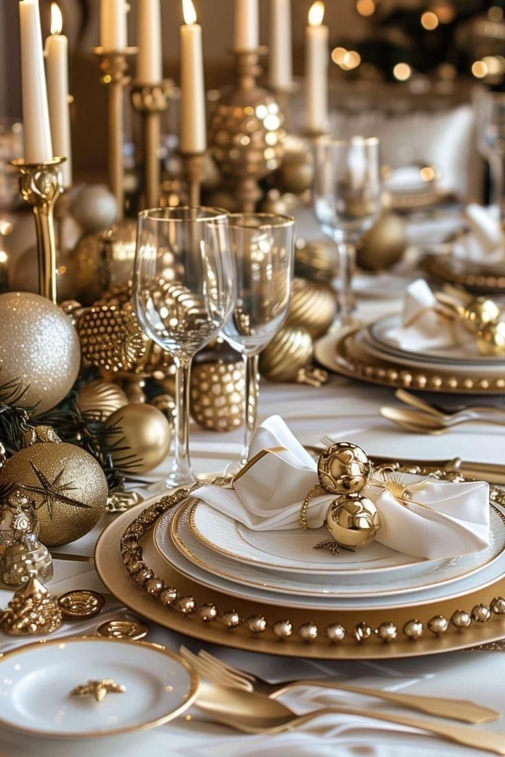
Q: The wine glass @ <183, 296> — real length, in inches? Answer in JSON.
A: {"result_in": 7.9}
Q: would the textured gold ornament @ <218, 394> be more than 4 inches across
Answer in JSON.
A: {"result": false}
Q: What would you say the width of the wine glass @ <183, 296> is, in inches? Answer in JSON.
A: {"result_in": 2.9}
Q: Which sits in front relative to the camera, the shiny gold ball ornament @ <138, 437> or the folded napkin @ <400, 522>? Answer in JSON.
A: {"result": "folded napkin"}
